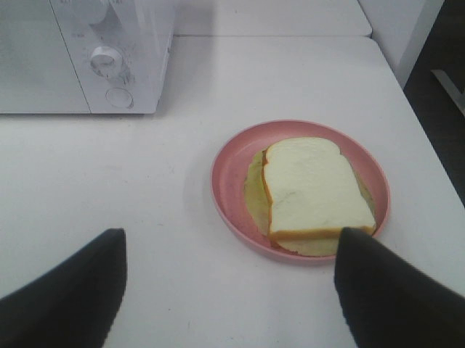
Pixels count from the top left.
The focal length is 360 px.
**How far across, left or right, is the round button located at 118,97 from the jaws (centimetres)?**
14.8 cm left, approximately.

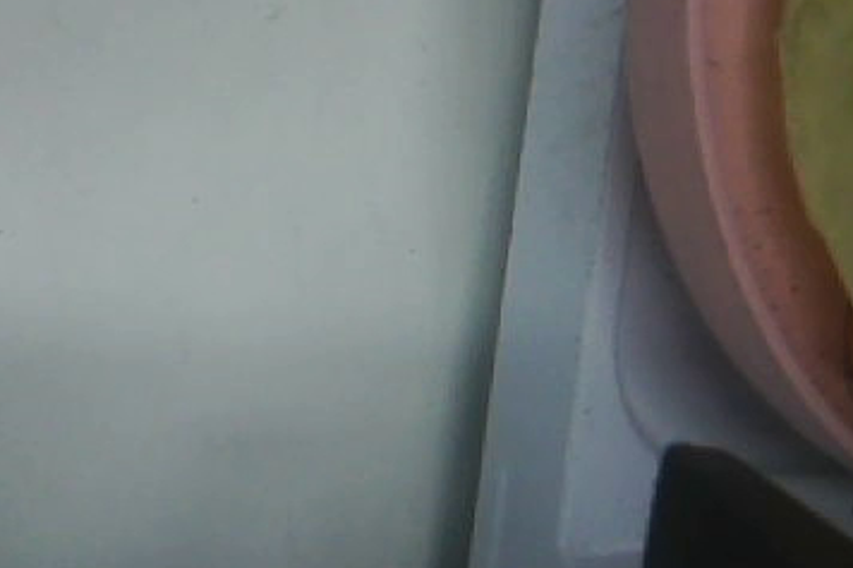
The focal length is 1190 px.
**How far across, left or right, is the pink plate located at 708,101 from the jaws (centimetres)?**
7.1 cm right, approximately.

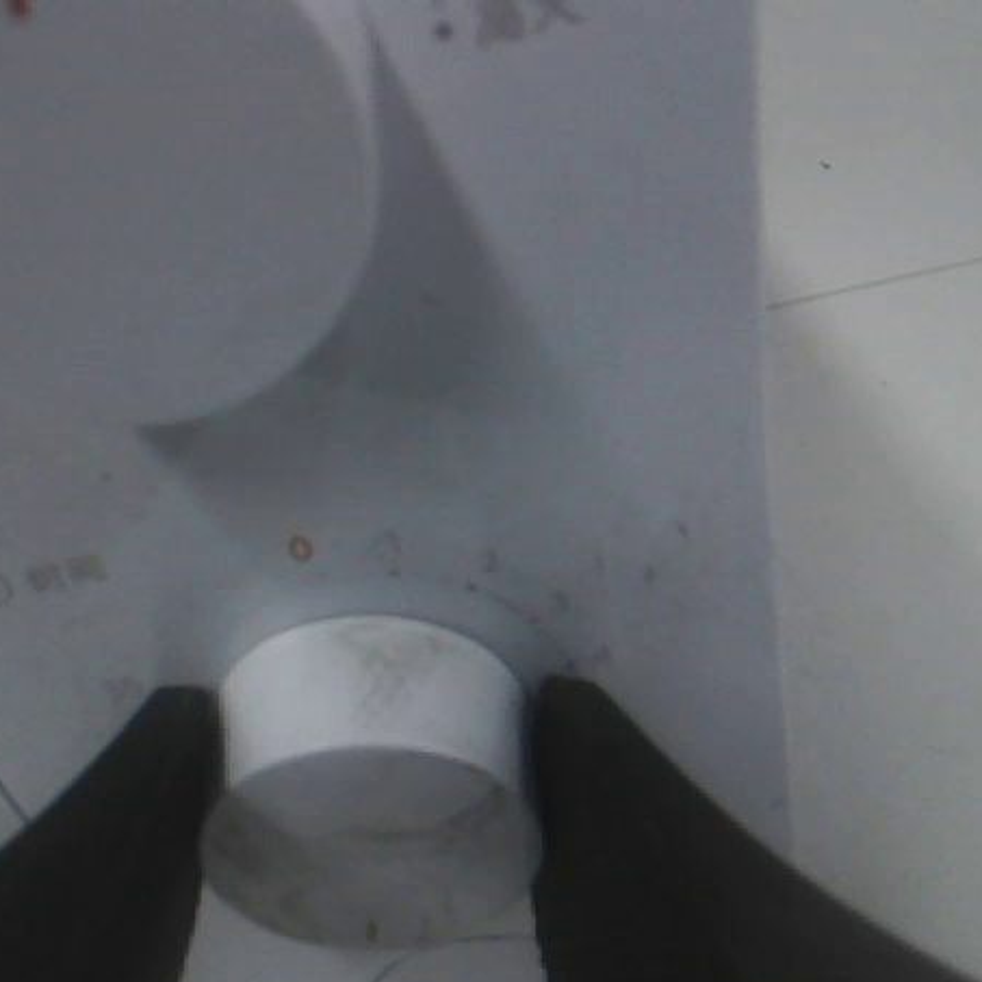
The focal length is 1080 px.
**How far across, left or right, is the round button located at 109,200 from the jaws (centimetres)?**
1.8 cm left, approximately.

